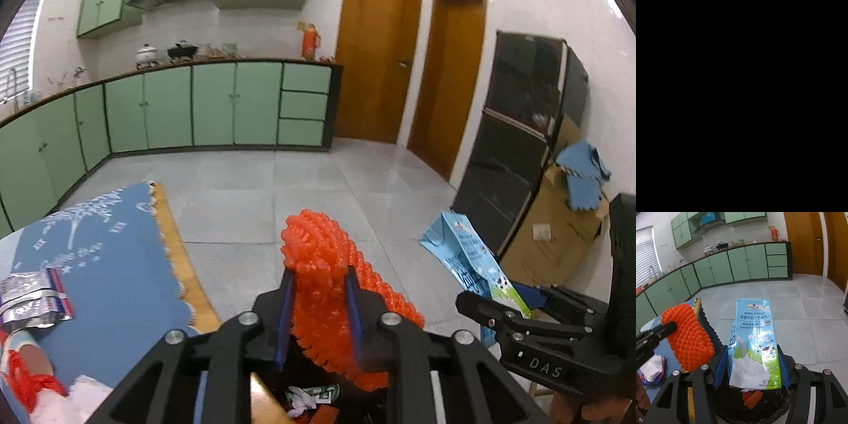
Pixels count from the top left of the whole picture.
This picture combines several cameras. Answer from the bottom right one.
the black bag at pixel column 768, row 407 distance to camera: 293mm
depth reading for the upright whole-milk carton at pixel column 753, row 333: 114mm
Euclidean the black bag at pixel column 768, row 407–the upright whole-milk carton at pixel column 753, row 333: 380mm
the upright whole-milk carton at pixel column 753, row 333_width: 51mm
